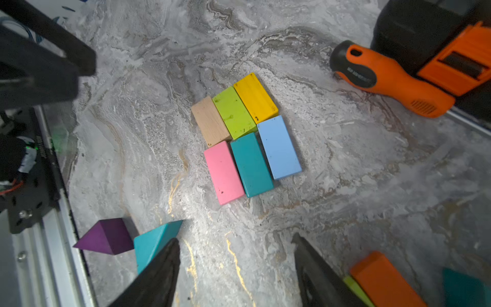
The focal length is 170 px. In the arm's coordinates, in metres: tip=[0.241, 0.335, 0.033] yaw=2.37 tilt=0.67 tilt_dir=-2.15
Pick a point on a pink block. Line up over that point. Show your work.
Pink block: at (229, 189)
Where the gripper would land: (247, 228)
Gap right in the image ≈ -0.016 m
Gap up in the image ≈ 0.029 m
Image right, in the arm's axes = (cos(yaw), sin(yaw)) = (cos(2.37), sin(2.37)) = (-0.717, 0.697)
Image up, in the arm's axes = (-sin(yaw), cos(yaw)) = (-0.697, -0.717)
Move = gap right × image right + gap up × image up = -0.016 × (-0.717, 0.697) + 0.029 × (-0.697, -0.717) = (-0.009, -0.032) m
Target = tip + move = (0.241, 0.335) + (-0.009, -0.032) = (0.232, 0.303) m
Distance to move = √((-0.009)² + (-0.032)²) = 0.033 m
Already lined up (within 0.02 m)? 0.033 ≥ 0.02, so no
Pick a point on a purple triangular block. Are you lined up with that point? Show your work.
Purple triangular block: at (115, 242)
Where the gripper would land: (247, 228)
Gap right in the image ≈ -0.132 m
Gap up in the image ≈ -0.021 m
Image right, in the arm's axes = (cos(yaw), sin(yaw)) = (cos(2.37), sin(2.37)) = (-0.717, 0.697)
Image up, in the arm's axes = (-sin(yaw), cos(yaw)) = (-0.697, -0.717)
Move = gap right × image right + gap up × image up = -0.132 × (-0.717, 0.697) + (-0.021) × (-0.697, -0.717) = (0.109, -0.077) m
Target = tip + move = (0.241, 0.335) + (0.109, -0.077) = (0.350, 0.258) m
Distance to move = √(0.109² + (-0.077)²) = 0.133 m
Lined up (within 0.02 m)? 0.133 ≥ 0.02, so no
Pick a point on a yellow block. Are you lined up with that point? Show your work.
Yellow block: at (256, 99)
Where the gripper would land: (247, 228)
Gap right in the image ≈ 0.009 m
Gap up in the image ≈ 0.105 m
Image right, in the arm's axes = (cos(yaw), sin(yaw)) = (cos(2.37), sin(2.37)) = (-0.717, 0.697)
Image up, in the arm's axes = (-sin(yaw), cos(yaw)) = (-0.697, -0.717)
Move = gap right × image right + gap up × image up = 0.009 × (-0.717, 0.697) + 0.105 × (-0.697, -0.717) = (-0.080, -0.069) m
Target = tip + move = (0.241, 0.335) + (-0.080, -0.069) = (0.161, 0.266) m
Distance to move = √((-0.080)² + (-0.069)²) = 0.106 m
Lined up (within 0.02 m)? 0.106 ≥ 0.02, so no
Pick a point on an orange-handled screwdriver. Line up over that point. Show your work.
Orange-handled screwdriver: at (372, 72)
Where the gripper would land: (247, 228)
Gap right in the image ≈ 0.096 m
Gap up in the image ≈ 0.111 m
Image right, in the arm's axes = (cos(yaw), sin(yaw)) = (cos(2.37), sin(2.37)) = (-0.717, 0.697)
Image up, in the arm's axes = (-sin(yaw), cos(yaw)) = (-0.697, -0.717)
Move = gap right × image right + gap up × image up = 0.096 × (-0.717, 0.697) + 0.111 × (-0.697, -0.717) = (-0.146, -0.013) m
Target = tip + move = (0.241, 0.335) + (-0.146, -0.013) = (0.095, 0.322) m
Distance to move = √((-0.146)² + (-0.013)²) = 0.147 m
Already lined up (within 0.02 m)? 0.147 ≥ 0.02, so no
